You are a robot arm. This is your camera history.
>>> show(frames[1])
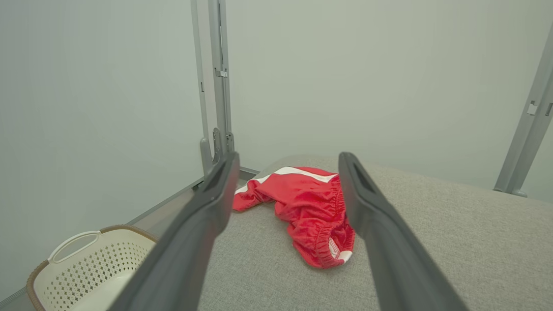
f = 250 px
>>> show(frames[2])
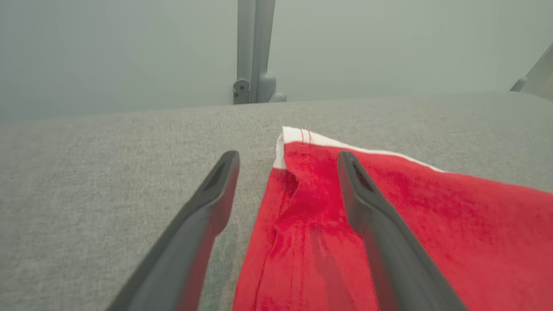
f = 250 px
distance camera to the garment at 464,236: 13.2 cm
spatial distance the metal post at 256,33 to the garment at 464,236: 46.6 cm
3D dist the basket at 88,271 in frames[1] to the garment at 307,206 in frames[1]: 61.1 cm
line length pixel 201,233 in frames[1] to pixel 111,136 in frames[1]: 72.0 cm
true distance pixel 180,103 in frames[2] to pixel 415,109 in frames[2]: 43.5 cm
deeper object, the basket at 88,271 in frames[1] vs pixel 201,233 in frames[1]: the basket at 88,271 in frames[1]
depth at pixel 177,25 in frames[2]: 41.6 cm
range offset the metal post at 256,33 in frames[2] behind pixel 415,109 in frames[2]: 19.2 cm
